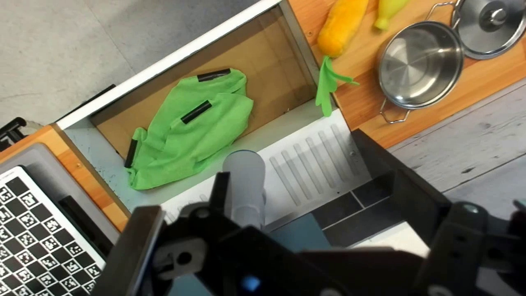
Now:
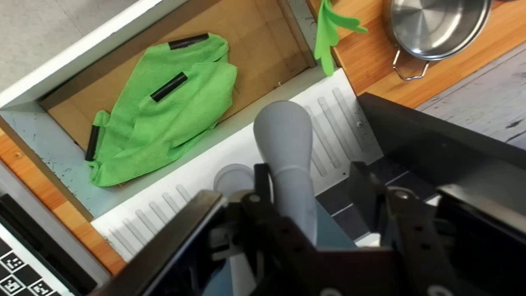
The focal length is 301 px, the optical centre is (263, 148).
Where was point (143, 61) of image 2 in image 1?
[176, 89]
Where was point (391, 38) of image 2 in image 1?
[380, 88]
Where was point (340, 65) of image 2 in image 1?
[338, 105]
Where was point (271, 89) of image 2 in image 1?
[280, 113]
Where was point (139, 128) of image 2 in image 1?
[169, 143]
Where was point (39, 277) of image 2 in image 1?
[93, 261]
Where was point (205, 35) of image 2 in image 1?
[228, 70]
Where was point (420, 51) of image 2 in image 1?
[403, 98]
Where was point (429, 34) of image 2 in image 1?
[411, 85]
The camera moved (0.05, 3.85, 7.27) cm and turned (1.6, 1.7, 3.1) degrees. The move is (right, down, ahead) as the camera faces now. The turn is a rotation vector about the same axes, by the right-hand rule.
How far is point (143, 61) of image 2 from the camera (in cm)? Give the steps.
Match in image 1: (176, 89)
Lens distortion: small
With the camera's turn undone = (176, 89) rotated by (-1.6, -1.7, -3.1) degrees = (164, 102)
Shift in y = 102 - 61 = 41 px
Pixels from centre = 102 - 148 = -46 px
Depth = (focal length × move down - pixels from centre × move ahead) / shift = (301 × 3.85 - (-46) × 7.27) / 41 = (1158.85 - (-334.42)) / 41 = 1493.27 / 41 = 36.4 cm
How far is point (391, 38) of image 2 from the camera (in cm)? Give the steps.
Match in image 1: (380, 88)
Lens distortion: small
With the camera's turn undone = (380, 88) rotated by (-1.6, -1.7, -3.1) degrees = (366, 91)
Shift in y = 91 - 38 = 53 px
Pixels from centre = 91 - 148 = -57 px
Depth = (focal length × move down - pixels from centre × move ahead) / shift = (301 × 3.85 - (-57) × 7.27) / 53 = (1158.85 - (-414.39)) / 53 = 1573.24 / 53 = 29.7 cm
